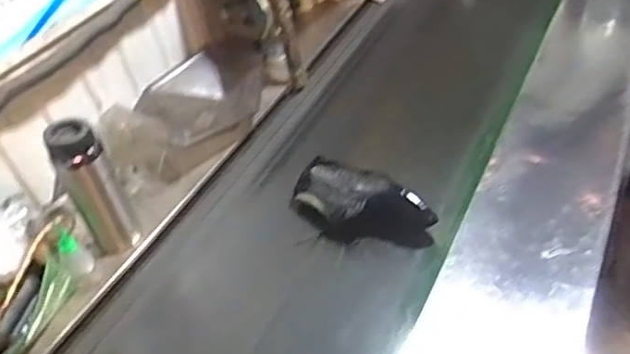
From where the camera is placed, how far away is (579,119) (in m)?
1.123

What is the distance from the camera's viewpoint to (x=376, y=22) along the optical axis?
1386mm

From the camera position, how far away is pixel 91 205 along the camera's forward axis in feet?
3.325

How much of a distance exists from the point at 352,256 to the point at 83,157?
45.6 centimetres

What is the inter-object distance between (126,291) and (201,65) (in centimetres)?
56.0

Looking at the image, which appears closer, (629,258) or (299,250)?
(299,250)

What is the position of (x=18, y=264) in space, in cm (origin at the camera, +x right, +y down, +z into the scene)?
(-42.9, 12.9, 91.2)

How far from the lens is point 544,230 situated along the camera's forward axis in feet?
3.185

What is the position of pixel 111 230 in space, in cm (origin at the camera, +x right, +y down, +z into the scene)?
(-34.2, 9.1, 105.0)

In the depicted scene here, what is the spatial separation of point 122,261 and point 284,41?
57.0 cm

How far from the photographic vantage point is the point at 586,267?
2.873 ft

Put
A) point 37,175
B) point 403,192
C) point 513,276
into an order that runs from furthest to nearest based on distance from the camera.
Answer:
point 37,175
point 403,192
point 513,276

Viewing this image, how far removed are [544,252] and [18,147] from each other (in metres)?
0.906

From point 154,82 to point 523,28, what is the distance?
0.807 m

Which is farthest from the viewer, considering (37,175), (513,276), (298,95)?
(298,95)

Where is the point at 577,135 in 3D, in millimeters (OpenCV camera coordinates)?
(495, -78, 1103)

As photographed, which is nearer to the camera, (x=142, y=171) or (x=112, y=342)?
(x=112, y=342)

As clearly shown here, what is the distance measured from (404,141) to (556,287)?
0.463 m

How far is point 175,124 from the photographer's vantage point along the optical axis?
51.96 inches

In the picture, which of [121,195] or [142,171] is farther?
[142,171]

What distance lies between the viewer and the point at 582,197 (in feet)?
3.282

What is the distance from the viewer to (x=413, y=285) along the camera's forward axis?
96.2 centimetres

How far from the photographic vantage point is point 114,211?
3.399ft
